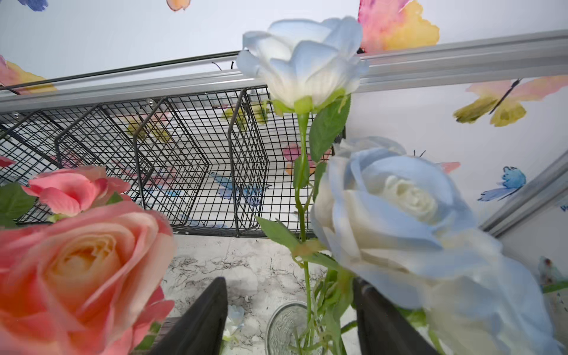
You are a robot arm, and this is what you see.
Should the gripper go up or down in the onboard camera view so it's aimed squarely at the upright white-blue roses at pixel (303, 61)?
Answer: up
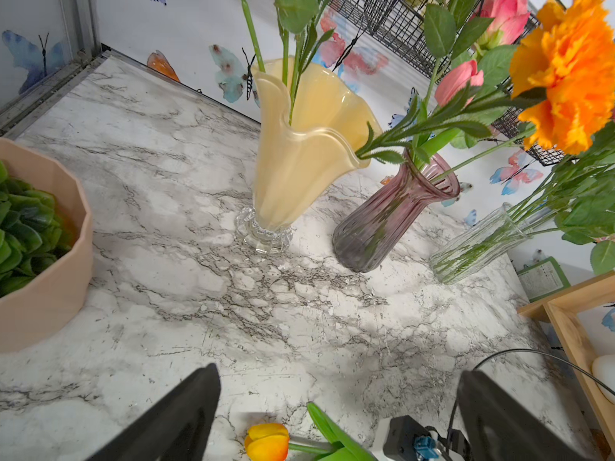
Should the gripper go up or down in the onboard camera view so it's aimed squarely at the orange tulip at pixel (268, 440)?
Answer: down
